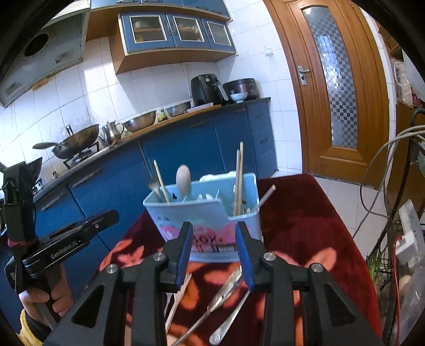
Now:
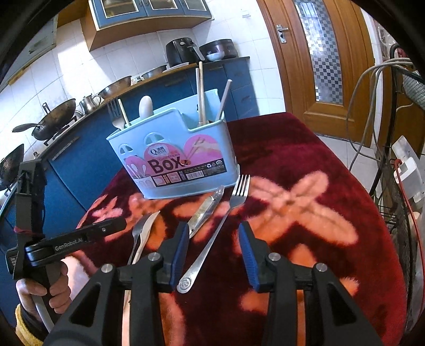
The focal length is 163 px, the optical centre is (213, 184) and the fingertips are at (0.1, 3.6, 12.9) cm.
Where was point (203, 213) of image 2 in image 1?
[232, 283]
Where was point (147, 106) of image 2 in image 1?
[185, 180]
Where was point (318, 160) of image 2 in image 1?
[331, 236]
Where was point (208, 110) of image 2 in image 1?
[244, 192]
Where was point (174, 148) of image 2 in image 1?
[212, 230]
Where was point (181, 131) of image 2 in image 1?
[222, 219]
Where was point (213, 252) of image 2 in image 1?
[239, 317]
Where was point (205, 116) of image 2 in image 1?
[241, 198]
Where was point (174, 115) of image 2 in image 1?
[217, 207]
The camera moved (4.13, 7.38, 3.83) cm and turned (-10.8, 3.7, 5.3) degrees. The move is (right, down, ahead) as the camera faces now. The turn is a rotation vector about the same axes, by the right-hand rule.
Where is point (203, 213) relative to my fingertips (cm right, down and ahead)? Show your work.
In image 1: (232, 283)
Lens distortion: too large to triangulate
Estimated depth: about 21.9 cm
Right of the camera = (x - centre x) * depth / focal length = (203 - 213) * 21.9 / 163 = -1.3 cm
Down from the camera = (y - centre y) * depth / focal length = (213 - 184) * 21.9 / 163 = 3.9 cm
From the fingertips = (right, down, depth) - fingertips = (-1.3, 3.9, 21.9) - (0.1, 3.6, 12.9) = (-1.4, 0.3, 9.0) cm
Is that point where the fingertips would close? no
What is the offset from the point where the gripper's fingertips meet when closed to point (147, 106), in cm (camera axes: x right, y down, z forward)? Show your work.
In image 1: (185, 180)
Lens distortion: too large to triangulate
Estimated depth: about 23.6 cm
Right of the camera: about -11.2 cm
Down from the camera: about -13.1 cm
From the fingertips = (right, down, depth) - fingertips = (-11.2, -13.1, 23.6) - (0.1, 3.6, 12.9) = (-11.3, -16.7, 10.7) cm
Is that point where the fingertips would close? no
